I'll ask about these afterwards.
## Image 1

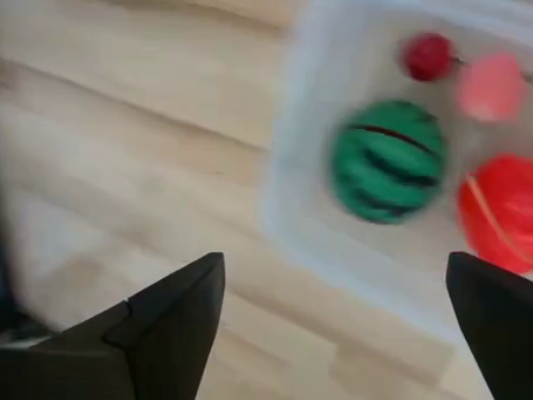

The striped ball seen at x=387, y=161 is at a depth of one hundred sixty-two millimetres.
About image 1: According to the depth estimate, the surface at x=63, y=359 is forty-seven millimetres from the camera.
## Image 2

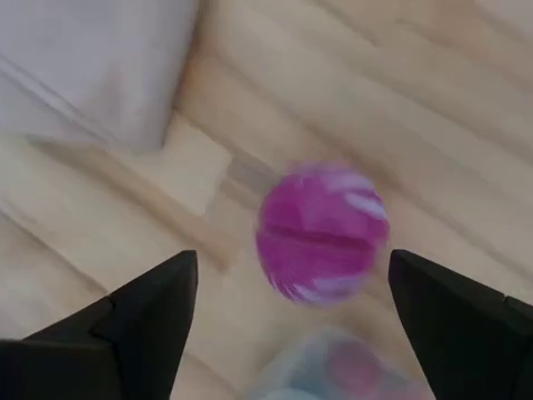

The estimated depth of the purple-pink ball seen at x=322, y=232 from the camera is one hundred twenty-two millimetres.
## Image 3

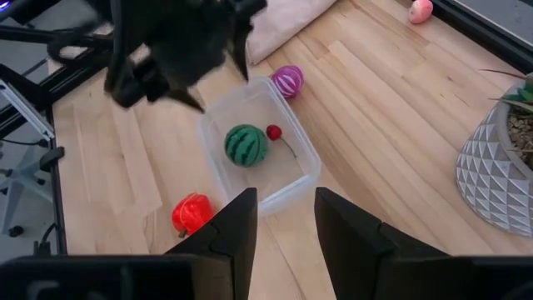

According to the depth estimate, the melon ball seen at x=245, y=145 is three hundred seventy-one millimetres from the camera.
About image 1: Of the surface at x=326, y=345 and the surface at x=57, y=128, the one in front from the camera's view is the surface at x=326, y=345.
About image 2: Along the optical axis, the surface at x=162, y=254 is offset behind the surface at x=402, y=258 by one hundred eight millimetres.
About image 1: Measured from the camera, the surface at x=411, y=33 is one hundred ninety millimetres away.
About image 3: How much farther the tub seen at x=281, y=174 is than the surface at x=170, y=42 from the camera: one hundred eighty-one millimetres.
